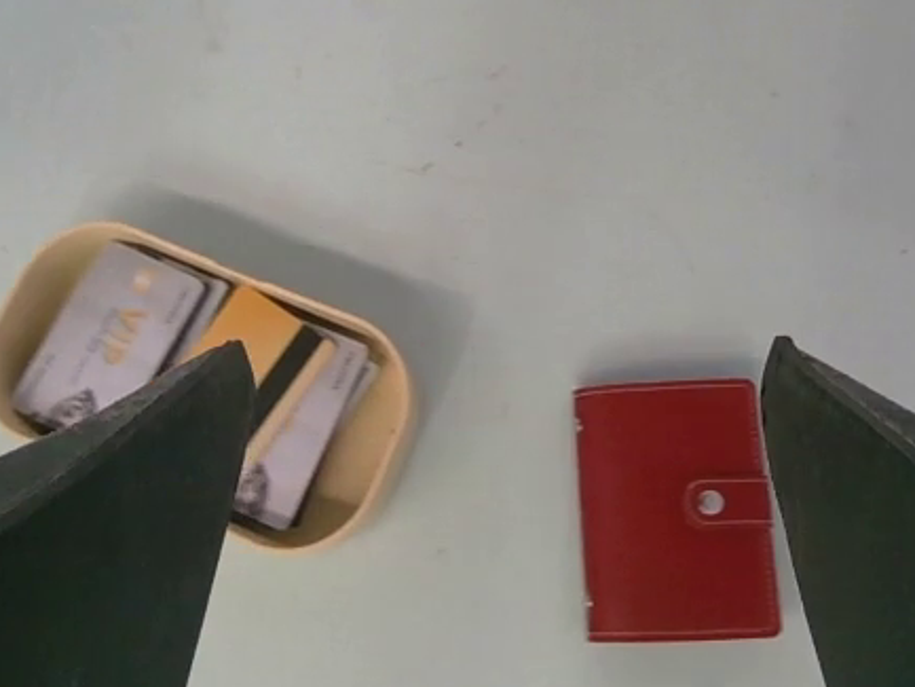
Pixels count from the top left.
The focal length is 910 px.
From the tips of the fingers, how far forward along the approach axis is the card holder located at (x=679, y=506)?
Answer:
Approx. 77 mm
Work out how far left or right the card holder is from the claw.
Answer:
Right: 70 mm
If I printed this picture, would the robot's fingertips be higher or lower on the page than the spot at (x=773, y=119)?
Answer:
Lower
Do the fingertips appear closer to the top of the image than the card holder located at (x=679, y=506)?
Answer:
Yes
